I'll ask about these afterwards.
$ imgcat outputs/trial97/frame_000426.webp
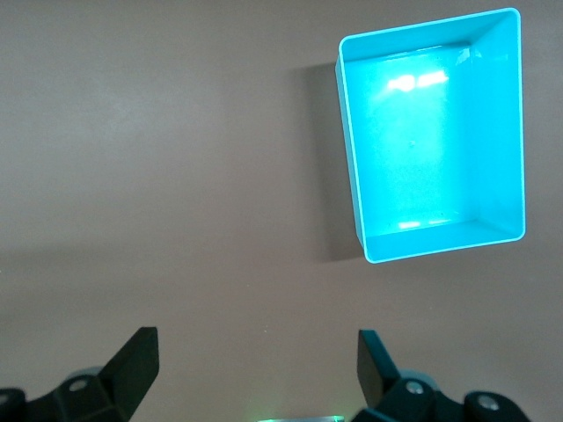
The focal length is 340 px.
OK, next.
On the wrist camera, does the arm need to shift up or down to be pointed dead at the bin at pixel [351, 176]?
up

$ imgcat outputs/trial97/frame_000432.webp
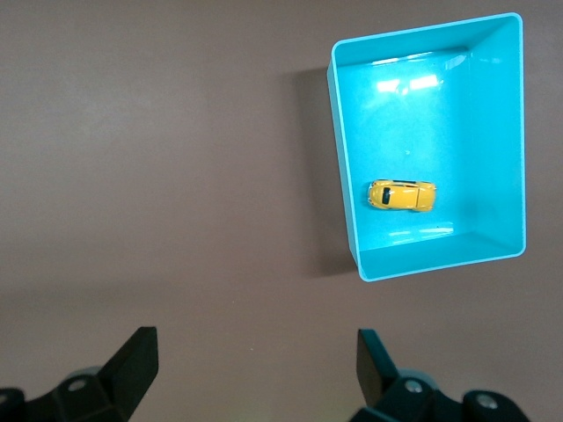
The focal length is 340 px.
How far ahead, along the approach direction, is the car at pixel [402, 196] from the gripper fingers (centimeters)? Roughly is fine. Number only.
38

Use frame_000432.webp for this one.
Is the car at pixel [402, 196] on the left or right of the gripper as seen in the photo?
right

